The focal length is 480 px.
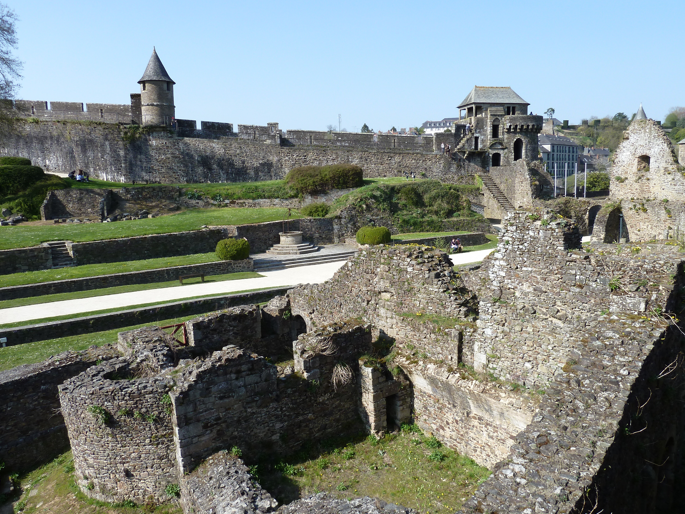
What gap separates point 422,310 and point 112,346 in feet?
21.2

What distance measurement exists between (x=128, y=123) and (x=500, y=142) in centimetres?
2919

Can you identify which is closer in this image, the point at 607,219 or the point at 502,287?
the point at 502,287

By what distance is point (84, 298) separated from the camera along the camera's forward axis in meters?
17.0

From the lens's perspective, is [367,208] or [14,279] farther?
[367,208]

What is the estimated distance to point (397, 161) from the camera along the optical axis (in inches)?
1523

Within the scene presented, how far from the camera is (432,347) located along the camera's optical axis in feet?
28.3

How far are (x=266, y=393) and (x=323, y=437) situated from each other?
4.97ft

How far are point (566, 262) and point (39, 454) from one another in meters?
9.84

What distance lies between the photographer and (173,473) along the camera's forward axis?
7.33m

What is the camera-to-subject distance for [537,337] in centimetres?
735

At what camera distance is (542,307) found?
293 inches

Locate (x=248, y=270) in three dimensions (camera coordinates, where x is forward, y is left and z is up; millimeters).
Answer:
(21718, 4218, -601)

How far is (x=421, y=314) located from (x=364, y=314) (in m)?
1.50

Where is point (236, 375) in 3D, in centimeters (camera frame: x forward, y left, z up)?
(735, 162, -180)

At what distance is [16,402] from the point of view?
872 cm

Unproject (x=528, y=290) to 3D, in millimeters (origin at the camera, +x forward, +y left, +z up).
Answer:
(7659, -2965, -541)

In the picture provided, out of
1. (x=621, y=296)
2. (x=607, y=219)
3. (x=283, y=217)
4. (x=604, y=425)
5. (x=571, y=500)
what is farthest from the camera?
(x=283, y=217)

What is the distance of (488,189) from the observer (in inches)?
1439

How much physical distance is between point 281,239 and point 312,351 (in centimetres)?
1824

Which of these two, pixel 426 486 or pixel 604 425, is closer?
pixel 604 425

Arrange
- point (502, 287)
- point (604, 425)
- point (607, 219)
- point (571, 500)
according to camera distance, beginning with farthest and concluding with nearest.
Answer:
point (607, 219), point (502, 287), point (604, 425), point (571, 500)

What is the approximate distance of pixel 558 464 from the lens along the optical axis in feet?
14.6
